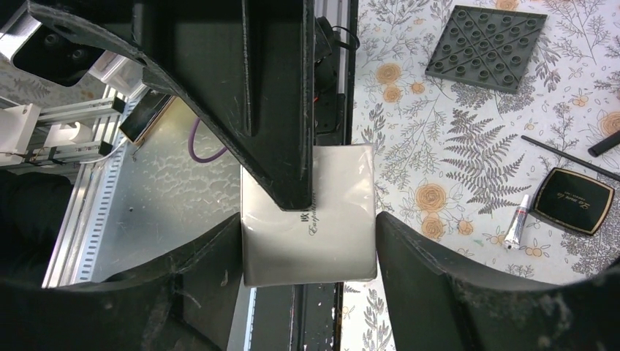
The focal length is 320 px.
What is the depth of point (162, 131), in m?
0.64
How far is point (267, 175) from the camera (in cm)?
12.3
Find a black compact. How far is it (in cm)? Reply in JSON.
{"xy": [571, 205], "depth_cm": 35.5}
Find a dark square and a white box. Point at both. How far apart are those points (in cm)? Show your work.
Dark square: at (496, 33), depth ≈ 46.1 cm
White box: at (308, 246), depth ≈ 12.8 cm
Offset in the image plane ≈ 36.4 cm
Depth offset = 46.1 - 12.8 = 33.3 cm
Distance = √(offset in the image plane² + depth offset²) = √(36.4² + 33.3²) = 49.3 cm
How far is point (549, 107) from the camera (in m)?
0.41
